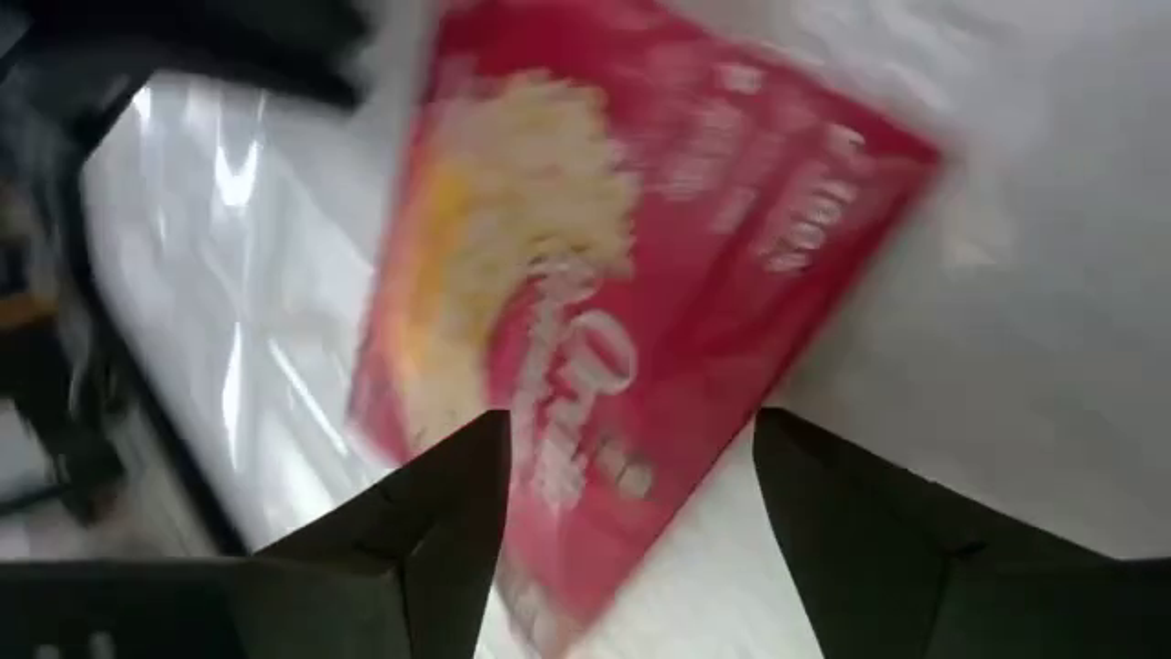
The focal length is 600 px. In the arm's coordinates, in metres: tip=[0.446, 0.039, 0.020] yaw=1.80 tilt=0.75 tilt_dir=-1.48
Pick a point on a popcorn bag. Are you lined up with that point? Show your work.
Popcorn bag: pixel (604, 313)
Spot straight below the gripper: (670, 425)
Gap right in the image ≈ -0.015 m
Gap up in the image ≈ 0.020 m
Image right, in the arm's axes = (cos(yaw), sin(yaw)) = (cos(1.80), sin(1.80)) = (-0.227, 0.974)
Image up, in the arm's axes = (-sin(yaw), cos(yaw)) = (-0.974, -0.227)
Move = gap right × image right + gap up × image up = -0.015 × (-0.227, 0.974) + 0.020 × (-0.974, -0.227) = (-0.016, -0.019) m
Goal = tip + move = (0.446, 0.039) + (-0.016, -0.019) = (0.430, 0.020) m
Distance to move = √((-0.016)² + (-0.019)²) = 0.025 m
Lined up (within 0.02 m)? 0.025 ≥ 0.02, so no
